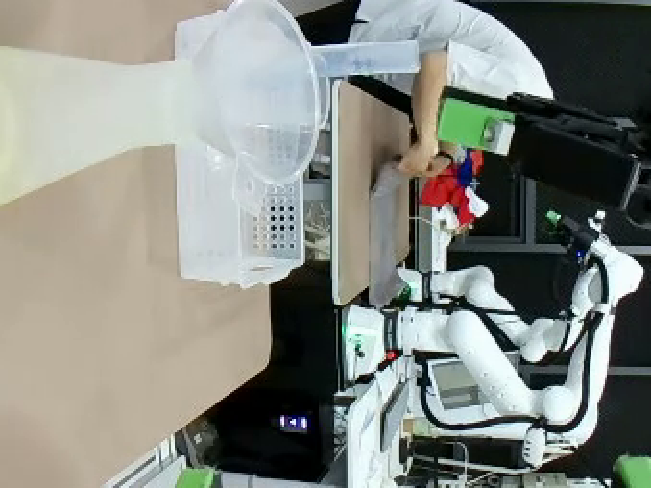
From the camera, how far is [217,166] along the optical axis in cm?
68.9

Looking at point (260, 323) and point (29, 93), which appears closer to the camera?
point (29, 93)

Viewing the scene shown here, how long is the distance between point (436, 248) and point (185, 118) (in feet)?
11.302

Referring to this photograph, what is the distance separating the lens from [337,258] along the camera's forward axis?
1.858 m

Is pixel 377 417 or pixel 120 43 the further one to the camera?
pixel 377 417

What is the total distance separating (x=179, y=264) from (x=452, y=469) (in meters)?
4.282

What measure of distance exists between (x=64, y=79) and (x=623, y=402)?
481.2 cm

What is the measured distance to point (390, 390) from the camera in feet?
7.571

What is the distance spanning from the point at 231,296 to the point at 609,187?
57.9 centimetres

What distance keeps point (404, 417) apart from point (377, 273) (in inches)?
24.93

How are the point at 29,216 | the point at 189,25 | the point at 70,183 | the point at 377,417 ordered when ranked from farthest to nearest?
the point at 377,417 → the point at 189,25 → the point at 70,183 → the point at 29,216

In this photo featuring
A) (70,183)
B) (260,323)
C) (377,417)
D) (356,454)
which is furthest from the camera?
(377,417)

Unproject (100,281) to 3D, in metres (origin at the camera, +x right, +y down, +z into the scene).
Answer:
(-0.193, 0.030, 0.576)

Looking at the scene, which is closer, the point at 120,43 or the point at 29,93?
the point at 29,93

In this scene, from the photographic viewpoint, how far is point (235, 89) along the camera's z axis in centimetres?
36.1

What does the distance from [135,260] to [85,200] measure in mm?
98

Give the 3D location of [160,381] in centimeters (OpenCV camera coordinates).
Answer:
(-16.6, 13.3, 66.8)

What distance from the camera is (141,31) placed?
0.627m

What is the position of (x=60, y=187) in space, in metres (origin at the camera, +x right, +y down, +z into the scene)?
(-0.208, -0.046, 0.519)

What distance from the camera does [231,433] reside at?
2871 mm

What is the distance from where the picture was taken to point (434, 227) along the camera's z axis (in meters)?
3.757

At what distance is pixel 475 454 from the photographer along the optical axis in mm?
4539

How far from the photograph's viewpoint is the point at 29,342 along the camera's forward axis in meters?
0.479
